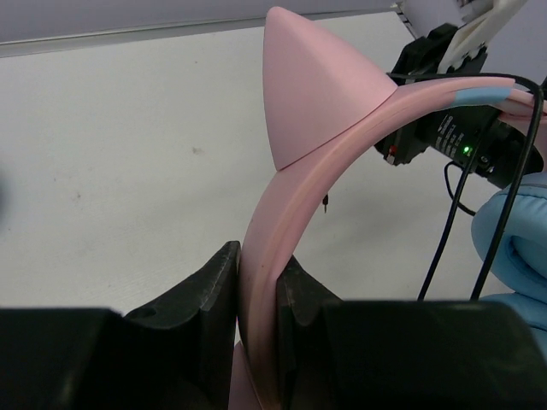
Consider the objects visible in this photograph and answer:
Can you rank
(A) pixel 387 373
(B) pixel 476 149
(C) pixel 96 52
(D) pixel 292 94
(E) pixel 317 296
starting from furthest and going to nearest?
(C) pixel 96 52, (B) pixel 476 149, (D) pixel 292 94, (E) pixel 317 296, (A) pixel 387 373

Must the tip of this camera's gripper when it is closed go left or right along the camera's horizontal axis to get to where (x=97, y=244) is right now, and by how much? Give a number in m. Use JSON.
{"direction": "left", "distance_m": 0.241}

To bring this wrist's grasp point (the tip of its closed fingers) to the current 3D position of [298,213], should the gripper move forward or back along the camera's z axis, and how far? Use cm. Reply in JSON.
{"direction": "back", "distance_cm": 4.8}

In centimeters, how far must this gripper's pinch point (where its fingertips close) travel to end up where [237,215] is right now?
39.4

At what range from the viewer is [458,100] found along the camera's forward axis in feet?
0.35

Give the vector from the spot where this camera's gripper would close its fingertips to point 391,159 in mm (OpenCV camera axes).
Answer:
(110, -61, 138)

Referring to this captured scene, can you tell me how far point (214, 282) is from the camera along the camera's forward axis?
0.315 feet

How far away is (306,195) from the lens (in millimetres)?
101

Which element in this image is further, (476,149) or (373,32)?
(373,32)

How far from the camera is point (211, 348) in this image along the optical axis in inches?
2.84

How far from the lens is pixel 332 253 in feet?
1.81

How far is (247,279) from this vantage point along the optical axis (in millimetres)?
107

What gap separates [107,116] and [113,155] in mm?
77

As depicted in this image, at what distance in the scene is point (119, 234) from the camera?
0.49 metres

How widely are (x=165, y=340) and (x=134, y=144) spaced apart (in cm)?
55.7

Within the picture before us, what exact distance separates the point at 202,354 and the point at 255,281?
41 mm

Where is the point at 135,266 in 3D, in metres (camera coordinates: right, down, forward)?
(-0.192, 0.081, 0.475)

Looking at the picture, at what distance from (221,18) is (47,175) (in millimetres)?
475

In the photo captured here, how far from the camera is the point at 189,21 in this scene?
26.77 inches

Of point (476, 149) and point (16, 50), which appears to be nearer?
point (476, 149)

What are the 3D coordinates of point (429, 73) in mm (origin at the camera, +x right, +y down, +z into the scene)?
(112, -97, 233)

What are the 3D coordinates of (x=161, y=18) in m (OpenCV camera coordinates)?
(-0.214, -0.378, 0.651)

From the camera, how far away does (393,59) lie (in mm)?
778

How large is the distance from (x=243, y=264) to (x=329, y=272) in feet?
1.46

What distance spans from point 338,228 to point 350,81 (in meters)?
0.48

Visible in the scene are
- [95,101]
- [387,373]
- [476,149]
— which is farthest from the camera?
[95,101]

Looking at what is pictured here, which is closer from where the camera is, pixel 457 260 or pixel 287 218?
pixel 287 218
